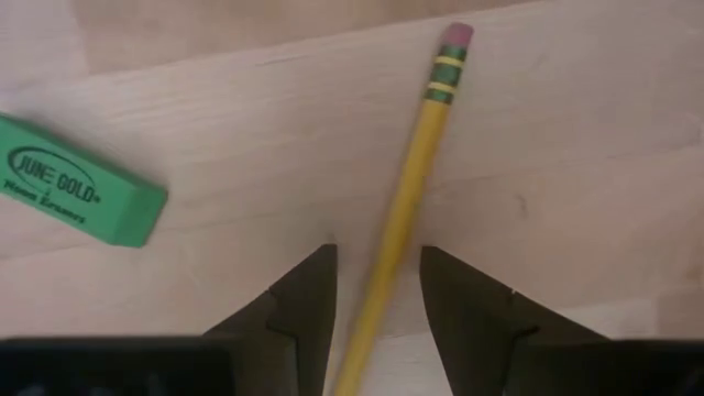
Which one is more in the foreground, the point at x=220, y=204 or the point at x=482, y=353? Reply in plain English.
The nearer one is the point at x=482, y=353.
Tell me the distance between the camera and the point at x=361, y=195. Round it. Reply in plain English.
The camera is 0.10 m from the point at x=361, y=195.
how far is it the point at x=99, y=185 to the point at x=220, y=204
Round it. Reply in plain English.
They're about 0.03 m apart.
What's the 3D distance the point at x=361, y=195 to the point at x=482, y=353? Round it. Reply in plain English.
Looks like 0.05 m.
